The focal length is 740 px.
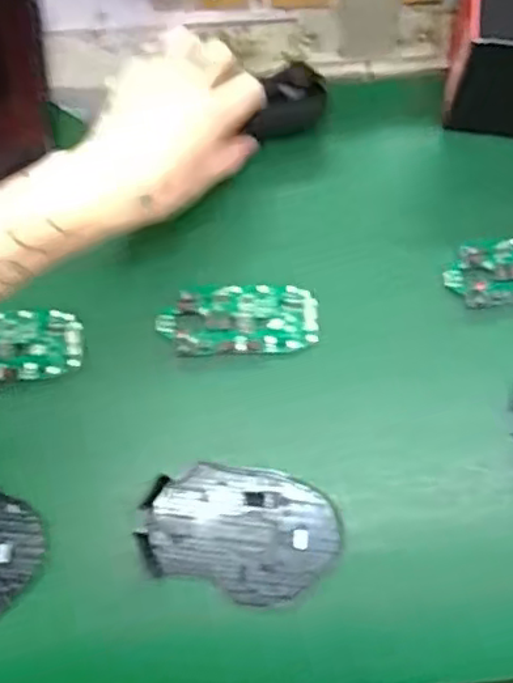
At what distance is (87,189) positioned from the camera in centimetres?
41.7

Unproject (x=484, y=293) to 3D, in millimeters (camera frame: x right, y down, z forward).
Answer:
(149, -31, 465)

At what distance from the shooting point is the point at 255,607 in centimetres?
44.1

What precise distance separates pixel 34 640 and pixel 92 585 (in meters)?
0.04

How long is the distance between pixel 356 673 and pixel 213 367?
200 millimetres

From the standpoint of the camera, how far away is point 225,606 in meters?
0.44

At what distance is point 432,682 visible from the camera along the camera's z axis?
0.42 meters

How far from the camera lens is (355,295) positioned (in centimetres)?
48.6

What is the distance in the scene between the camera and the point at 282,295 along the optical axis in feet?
1.58

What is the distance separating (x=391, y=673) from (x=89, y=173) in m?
0.33

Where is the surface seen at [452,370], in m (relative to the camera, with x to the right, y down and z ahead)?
(0.127, 0.019, 0.466)

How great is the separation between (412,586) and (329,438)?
0.10m

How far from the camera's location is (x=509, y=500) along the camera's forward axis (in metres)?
0.45

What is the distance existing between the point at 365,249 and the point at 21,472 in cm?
26.2

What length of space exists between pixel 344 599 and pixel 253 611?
0.05 m

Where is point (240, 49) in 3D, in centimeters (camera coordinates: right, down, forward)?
(-1.0, -21.4, 53.4)

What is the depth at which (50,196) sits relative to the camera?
408 millimetres

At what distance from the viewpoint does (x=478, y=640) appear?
43.0cm
